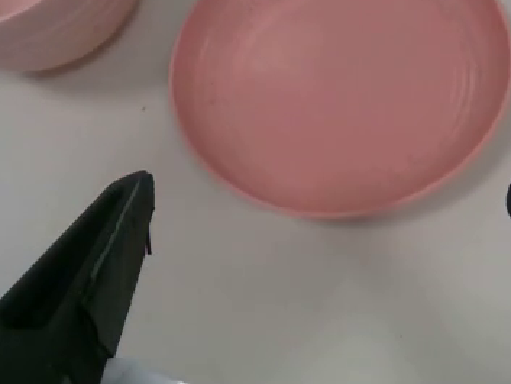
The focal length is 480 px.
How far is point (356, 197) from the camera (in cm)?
25.0
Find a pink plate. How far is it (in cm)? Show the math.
Pixel: (340, 73)
Edges: (171, 79), (510, 79)
Size in the image = 510 - 171 = 339 px
Physical size ~ 18.2 cm
Depth = focal length * physical size / size in the image = 480 * 18.2 / 339 = 25.8 cm
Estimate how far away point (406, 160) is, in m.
0.254
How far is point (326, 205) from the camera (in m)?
0.251
